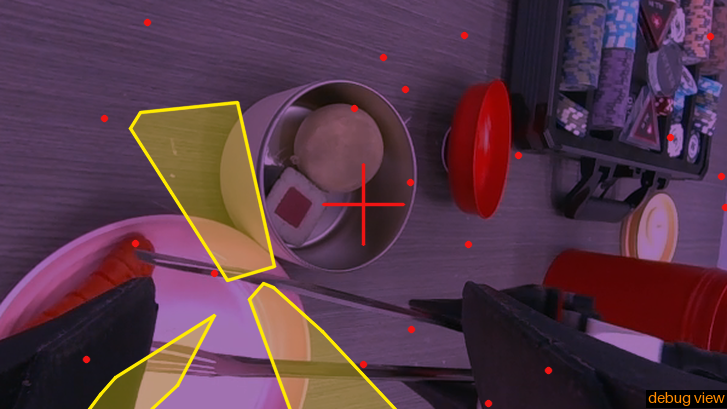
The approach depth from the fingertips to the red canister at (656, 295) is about 6.5 inches.
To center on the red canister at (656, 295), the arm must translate right.
